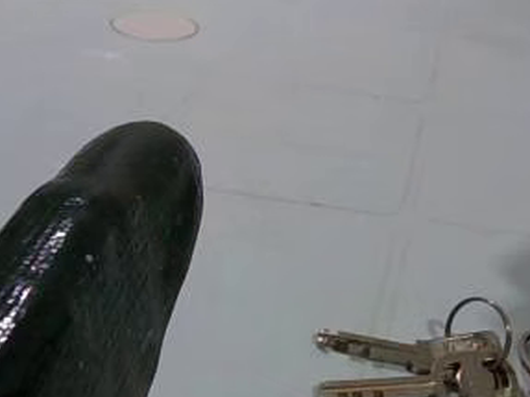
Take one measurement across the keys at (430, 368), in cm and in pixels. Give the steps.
Actual span ≈ 5.7 cm
Opposite edges: (316, 389), (507, 355)
Apparent span = √((507 − 316)² + (389 − 355)²) = 194 px
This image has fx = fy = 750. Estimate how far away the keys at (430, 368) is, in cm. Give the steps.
Depth = focal length × actual span / apparent span = 750 × 5.7 / 194 = 22.0 cm
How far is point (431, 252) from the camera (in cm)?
26.9
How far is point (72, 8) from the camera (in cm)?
43.9
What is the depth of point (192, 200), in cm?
9.8
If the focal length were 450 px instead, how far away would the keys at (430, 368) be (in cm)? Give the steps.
Depth = focal length × actual span / apparent span = 450 × 5.7 / 194 = 13.2 cm
